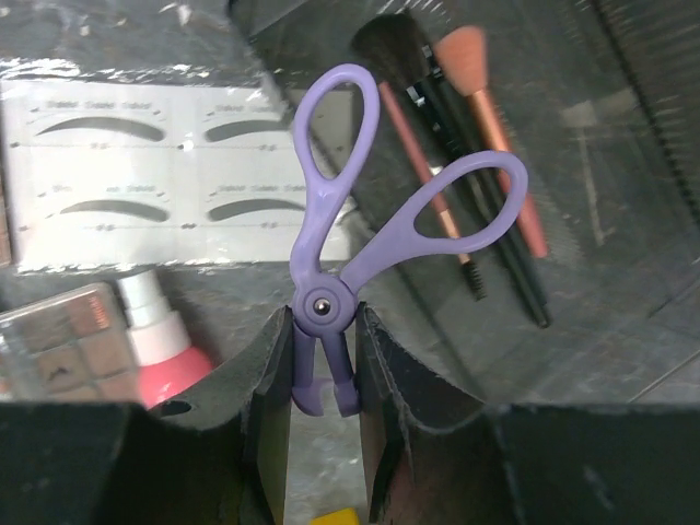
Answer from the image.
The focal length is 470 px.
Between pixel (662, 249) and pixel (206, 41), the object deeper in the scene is pixel (662, 249).
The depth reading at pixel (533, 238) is 24.8 cm.
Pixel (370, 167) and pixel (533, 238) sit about 9.3 cm from each other.
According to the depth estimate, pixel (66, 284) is 21.0 cm from the camera.
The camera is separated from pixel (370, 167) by 23.1 cm.
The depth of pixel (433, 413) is 7.1 cm.
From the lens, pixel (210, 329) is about 22.8 cm away.
